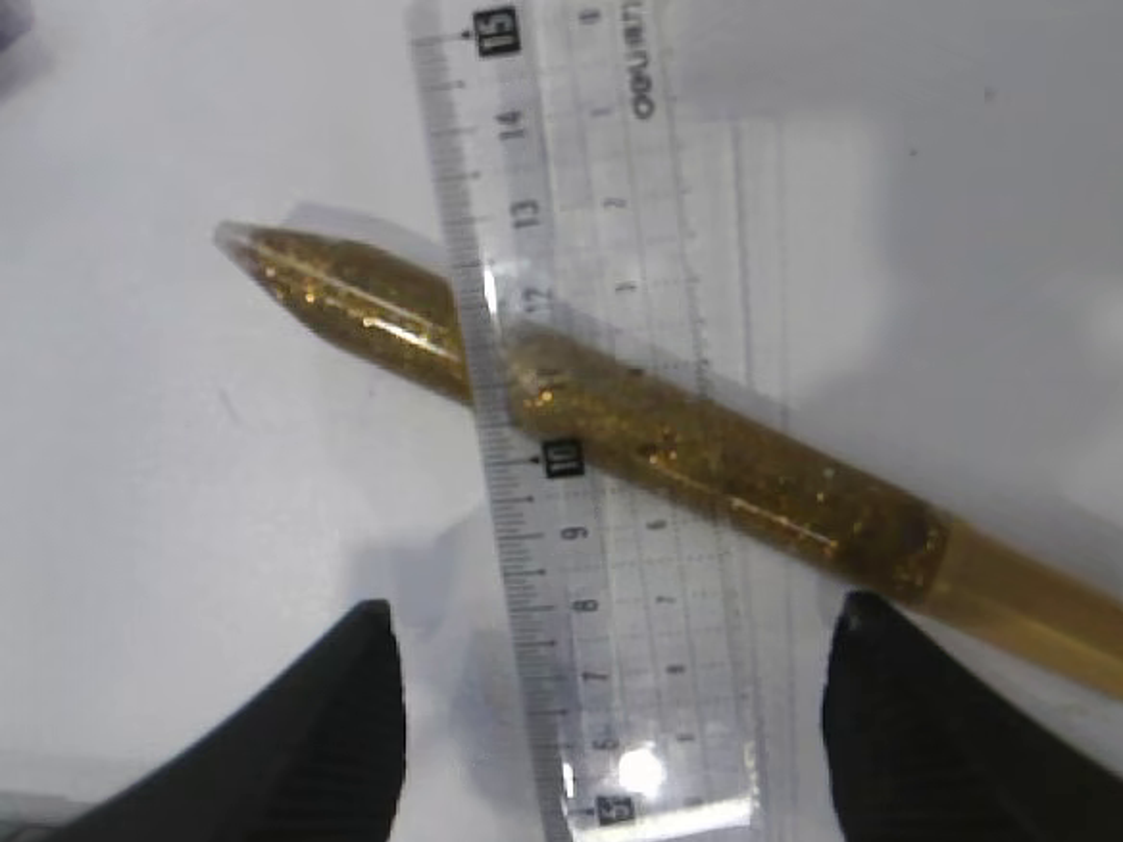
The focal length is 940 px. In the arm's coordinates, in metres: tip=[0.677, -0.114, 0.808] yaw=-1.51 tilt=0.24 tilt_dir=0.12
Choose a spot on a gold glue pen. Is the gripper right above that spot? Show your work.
Gold glue pen: at (693, 452)
Where the gripper would land: (609, 608)
Offset right in the picture ≈ 0.011 m
Offset up in the picture ≈ 0.022 m
Picture right, in the arm's axes = (cos(yaw), sin(yaw)) = (cos(-1.51), sin(-1.51)) = (0.061, -0.998)
Picture up, in the arm's axes = (-sin(yaw), cos(yaw)) = (0.998, 0.061)
Move = offset right × picture right + offset up × picture up = 0.011 × (0.061, -0.998) + 0.022 × (0.998, 0.061) = (0.023, -0.010) m
Target = tip + move = (0.677, -0.114) + (0.023, -0.010) = (0.700, -0.124) m
Distance to move = √(0.023² + (-0.010)²) = 0.025 m
Lined up (within 0.02 m)? 0.025 ≥ 0.02, so no
